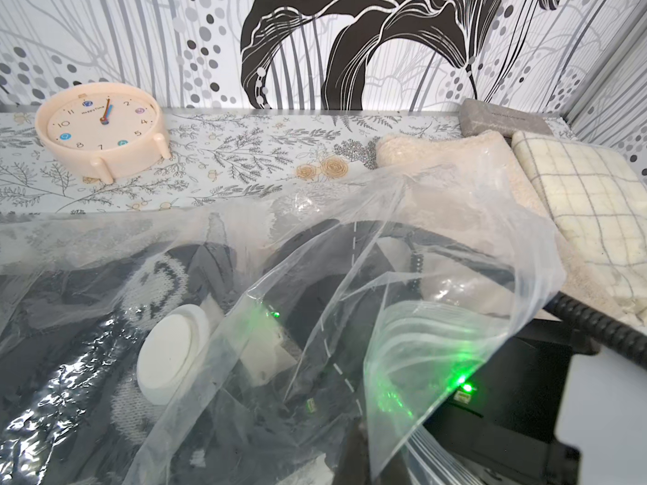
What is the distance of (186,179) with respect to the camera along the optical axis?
0.423 metres

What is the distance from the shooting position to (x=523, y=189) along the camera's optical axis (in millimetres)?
396

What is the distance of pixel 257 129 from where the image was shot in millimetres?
483

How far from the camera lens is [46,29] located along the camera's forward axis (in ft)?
1.415

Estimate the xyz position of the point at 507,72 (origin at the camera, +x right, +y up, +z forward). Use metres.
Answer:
(0.345, 0.298, 0.546)

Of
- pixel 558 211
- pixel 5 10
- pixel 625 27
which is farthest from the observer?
pixel 625 27

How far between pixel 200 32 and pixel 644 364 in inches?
21.22

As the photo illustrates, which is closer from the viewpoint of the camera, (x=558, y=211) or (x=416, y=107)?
(x=558, y=211)

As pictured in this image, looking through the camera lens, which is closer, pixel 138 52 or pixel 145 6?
pixel 145 6

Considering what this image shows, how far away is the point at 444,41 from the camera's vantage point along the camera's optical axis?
19.39 inches

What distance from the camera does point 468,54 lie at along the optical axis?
0.513m

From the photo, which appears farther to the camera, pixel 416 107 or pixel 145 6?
pixel 416 107

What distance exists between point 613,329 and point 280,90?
521 mm

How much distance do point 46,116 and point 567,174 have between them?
67.1 centimetres

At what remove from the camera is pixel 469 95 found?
0.571m

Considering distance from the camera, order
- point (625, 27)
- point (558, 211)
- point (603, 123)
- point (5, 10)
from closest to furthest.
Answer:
1. point (558, 211)
2. point (5, 10)
3. point (625, 27)
4. point (603, 123)

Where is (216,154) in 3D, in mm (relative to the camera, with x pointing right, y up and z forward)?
(-139, 111, 449)

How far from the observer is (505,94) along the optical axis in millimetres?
580

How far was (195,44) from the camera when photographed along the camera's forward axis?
0.459m

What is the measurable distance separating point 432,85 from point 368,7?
6.78 inches

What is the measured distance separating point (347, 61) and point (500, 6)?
25.2 centimetres

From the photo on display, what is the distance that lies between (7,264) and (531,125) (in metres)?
0.717

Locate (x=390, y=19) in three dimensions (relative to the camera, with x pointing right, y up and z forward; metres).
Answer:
(0.103, 0.309, 0.460)
